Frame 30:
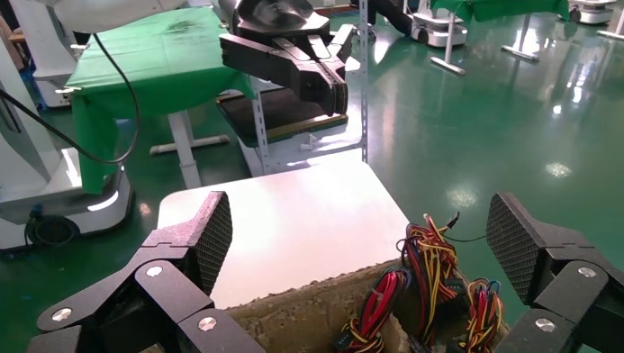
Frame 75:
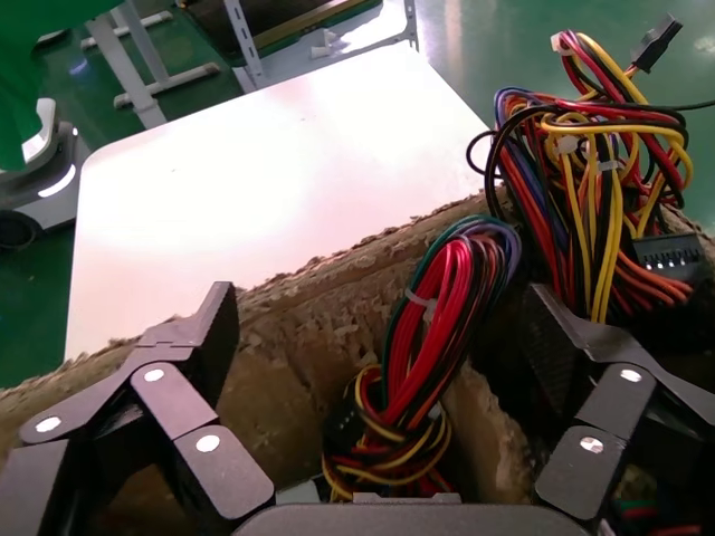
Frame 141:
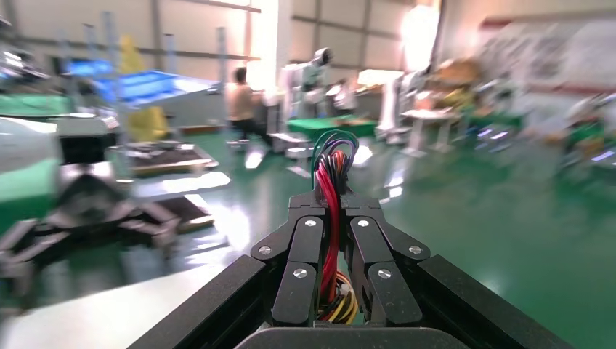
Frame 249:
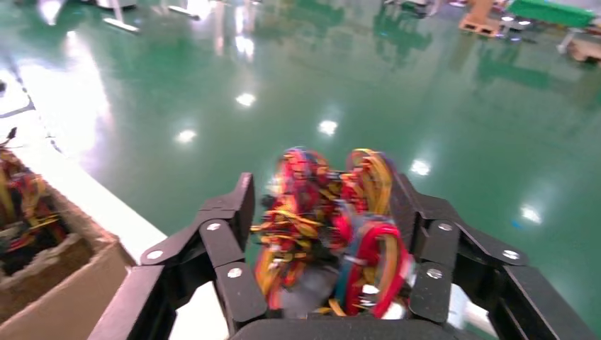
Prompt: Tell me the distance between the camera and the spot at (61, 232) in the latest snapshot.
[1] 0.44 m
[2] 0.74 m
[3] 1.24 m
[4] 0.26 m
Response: [1]

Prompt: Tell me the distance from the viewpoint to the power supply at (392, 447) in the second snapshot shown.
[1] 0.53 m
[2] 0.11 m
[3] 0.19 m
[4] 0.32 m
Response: [3]

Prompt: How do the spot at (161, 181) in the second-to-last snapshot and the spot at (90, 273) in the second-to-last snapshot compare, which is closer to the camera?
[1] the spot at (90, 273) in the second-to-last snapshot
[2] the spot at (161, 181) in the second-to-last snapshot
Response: [2]

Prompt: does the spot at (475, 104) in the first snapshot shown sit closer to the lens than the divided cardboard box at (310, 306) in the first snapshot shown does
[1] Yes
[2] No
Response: [2]

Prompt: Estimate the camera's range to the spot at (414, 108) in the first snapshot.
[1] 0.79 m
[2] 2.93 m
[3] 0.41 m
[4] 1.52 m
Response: [2]

